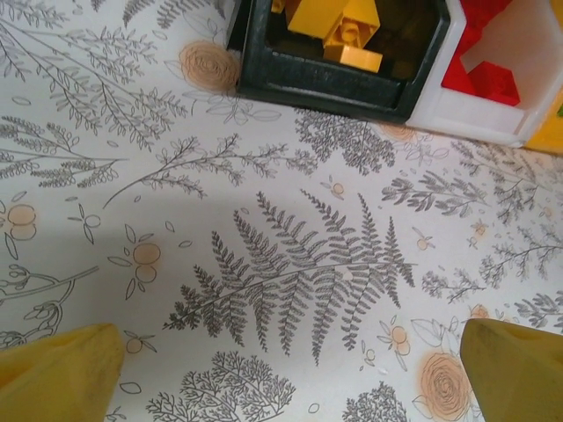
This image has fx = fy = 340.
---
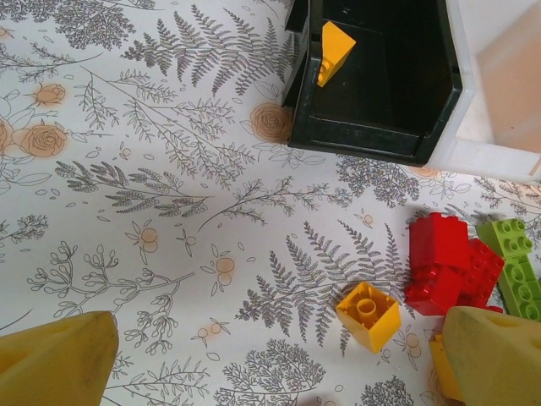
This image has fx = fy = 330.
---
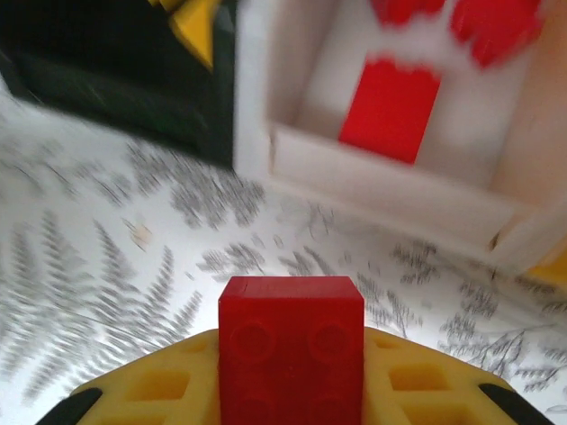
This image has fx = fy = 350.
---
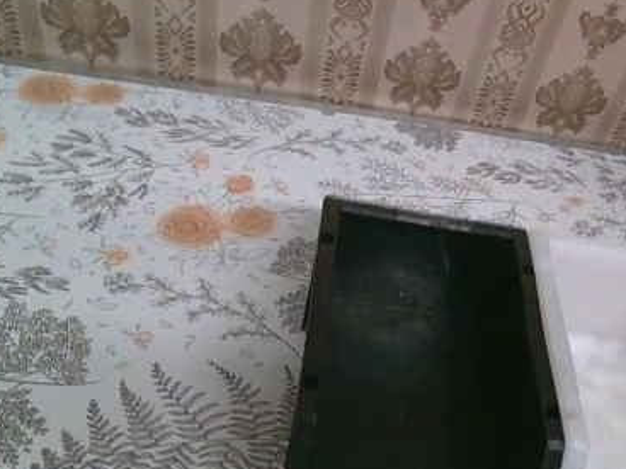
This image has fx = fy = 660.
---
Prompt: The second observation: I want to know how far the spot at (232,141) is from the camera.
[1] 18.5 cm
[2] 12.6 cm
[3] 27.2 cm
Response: [3] 27.2 cm

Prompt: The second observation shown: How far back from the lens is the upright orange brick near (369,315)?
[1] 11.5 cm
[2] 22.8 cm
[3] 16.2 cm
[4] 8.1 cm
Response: [2] 22.8 cm

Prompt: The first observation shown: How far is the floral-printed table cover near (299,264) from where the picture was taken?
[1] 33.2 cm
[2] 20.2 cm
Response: [2] 20.2 cm

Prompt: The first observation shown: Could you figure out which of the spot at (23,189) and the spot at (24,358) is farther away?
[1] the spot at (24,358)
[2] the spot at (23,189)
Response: [2] the spot at (23,189)

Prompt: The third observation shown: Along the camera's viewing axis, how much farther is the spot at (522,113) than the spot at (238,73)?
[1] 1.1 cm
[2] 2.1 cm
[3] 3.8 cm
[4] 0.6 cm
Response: [3] 3.8 cm

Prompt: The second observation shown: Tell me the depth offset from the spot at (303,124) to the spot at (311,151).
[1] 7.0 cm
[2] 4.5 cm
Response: [2] 4.5 cm

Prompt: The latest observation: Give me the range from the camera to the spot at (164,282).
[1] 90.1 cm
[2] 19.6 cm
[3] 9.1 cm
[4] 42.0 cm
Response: [4] 42.0 cm

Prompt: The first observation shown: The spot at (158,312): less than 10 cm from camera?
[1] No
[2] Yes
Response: [1] No

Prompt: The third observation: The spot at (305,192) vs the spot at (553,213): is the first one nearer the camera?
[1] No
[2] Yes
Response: [1] No

